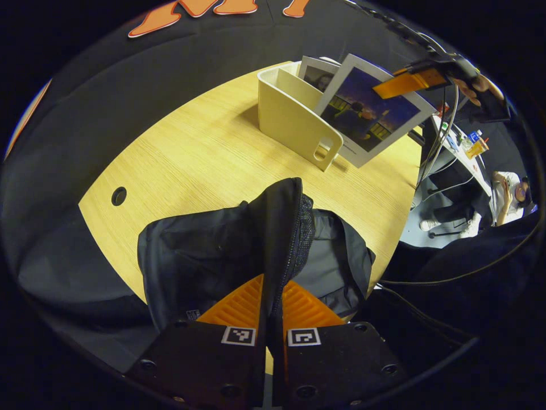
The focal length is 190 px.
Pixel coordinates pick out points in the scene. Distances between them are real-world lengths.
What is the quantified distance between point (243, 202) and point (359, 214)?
0.28 metres

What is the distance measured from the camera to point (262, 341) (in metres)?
0.06

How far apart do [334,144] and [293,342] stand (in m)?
0.35

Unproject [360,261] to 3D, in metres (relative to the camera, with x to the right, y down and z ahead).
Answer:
(0.178, 0.129, 0.323)

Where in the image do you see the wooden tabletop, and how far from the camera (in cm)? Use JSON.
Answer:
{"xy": [190, 160], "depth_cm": 42.2}

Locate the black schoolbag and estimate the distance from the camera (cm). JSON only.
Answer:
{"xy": [202, 262], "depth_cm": 29.9}

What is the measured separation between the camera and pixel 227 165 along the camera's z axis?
0.42 m

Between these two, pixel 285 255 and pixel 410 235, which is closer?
pixel 285 255

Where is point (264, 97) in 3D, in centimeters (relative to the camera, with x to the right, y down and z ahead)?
(-1.7, -26.2, 32.5)

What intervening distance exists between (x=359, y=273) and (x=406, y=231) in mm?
1299

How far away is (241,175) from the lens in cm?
41.6

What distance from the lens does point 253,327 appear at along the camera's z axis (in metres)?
0.07

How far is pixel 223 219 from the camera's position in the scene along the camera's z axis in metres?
0.34

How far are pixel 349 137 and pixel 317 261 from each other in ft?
0.90

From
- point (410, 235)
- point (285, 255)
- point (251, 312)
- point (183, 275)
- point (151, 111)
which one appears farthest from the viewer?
point (410, 235)

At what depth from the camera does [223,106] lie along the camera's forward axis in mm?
492

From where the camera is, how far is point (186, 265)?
29.1cm

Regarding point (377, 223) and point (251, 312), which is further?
point (377, 223)

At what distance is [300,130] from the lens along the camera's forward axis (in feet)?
1.16
